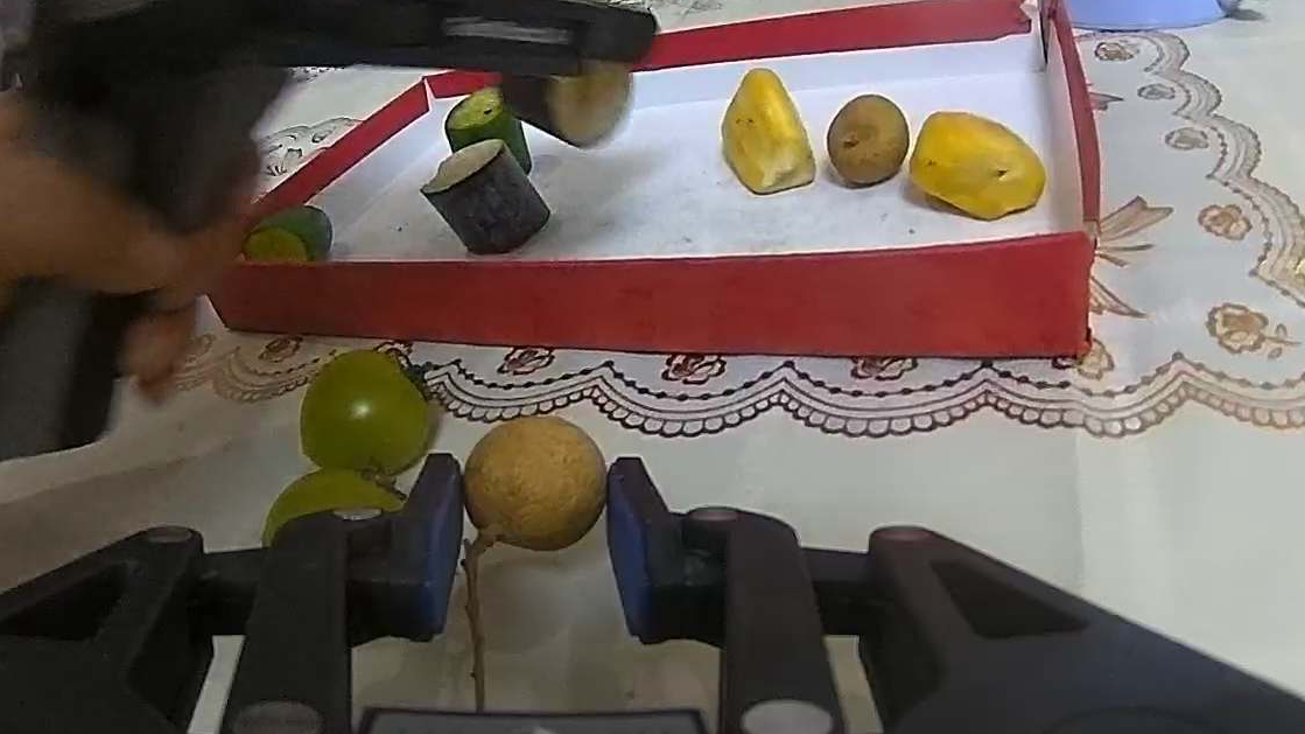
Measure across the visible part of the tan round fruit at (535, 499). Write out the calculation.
Actual size ≈ 2.1 cm
Edge pixels: (535, 417), (535, 551)
Size in the image = 551 − 417 = 134 px
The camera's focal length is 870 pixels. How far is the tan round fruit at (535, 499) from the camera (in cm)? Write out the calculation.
Depth = focal length × actual size / size in the image = 870 × 2.1 / 134 = 13.6 cm
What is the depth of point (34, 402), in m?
0.192
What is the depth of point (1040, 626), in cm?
6.6
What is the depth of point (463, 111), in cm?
37.7
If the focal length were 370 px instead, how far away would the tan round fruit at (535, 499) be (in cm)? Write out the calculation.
Depth = focal length × actual size / size in the image = 370 × 2.1 / 134 = 5.8 cm
